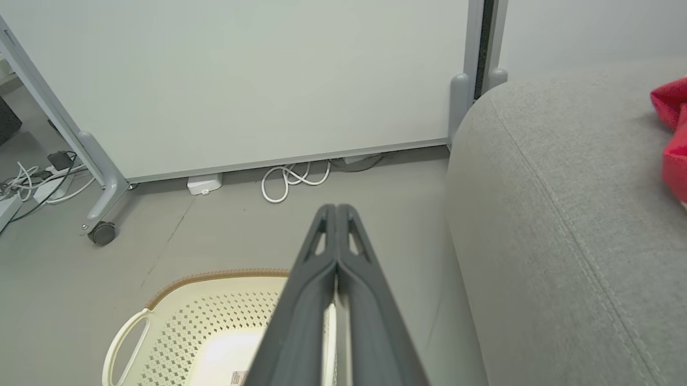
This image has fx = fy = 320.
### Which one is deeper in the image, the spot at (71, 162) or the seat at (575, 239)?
spot at (71, 162)

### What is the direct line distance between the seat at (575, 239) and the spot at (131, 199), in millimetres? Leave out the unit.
1095

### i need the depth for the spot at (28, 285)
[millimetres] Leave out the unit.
739

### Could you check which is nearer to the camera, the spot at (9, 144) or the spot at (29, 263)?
spot at (29, 263)

